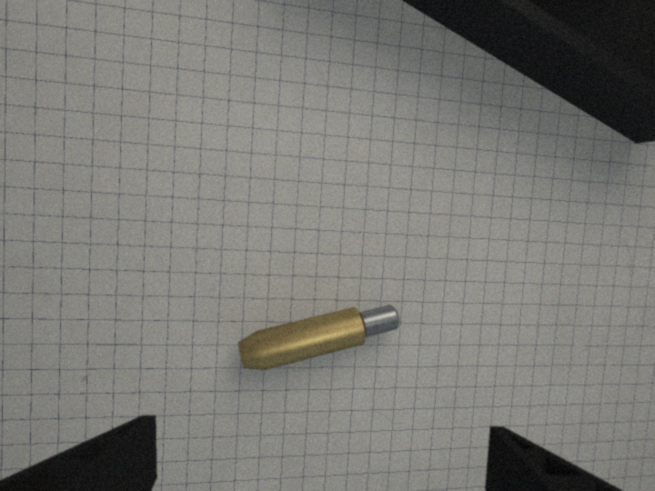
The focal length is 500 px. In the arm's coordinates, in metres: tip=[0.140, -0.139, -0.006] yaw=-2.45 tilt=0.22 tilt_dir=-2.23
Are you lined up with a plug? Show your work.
Plug: pixel (315, 336)
Spot straight below the gripper: (290, 374)
Error right in the image ≈ 0.005 m
Error up in the image ≈ 0.018 m
Image right, in the arm's axes = (cos(yaw), sin(yaw)) = (cos(-2.45), sin(-2.45)) = (-0.770, -0.638)
Image up, in the arm's axes = (-sin(yaw), cos(yaw)) = (0.638, -0.770)
Move = error right × image right + error up × image up = 0.005 × (-0.770, -0.638) + 0.018 × (0.638, -0.770) = (0.008, -0.017) m
Target = tip + move = (0.140, -0.139) + (0.008, -0.017) = (0.148, -0.156) m
Distance to move = √(0.008² + (-0.017)²) = 0.019 m
Lined up (within 0.02 m)? 0.019 < 0.02, so yes
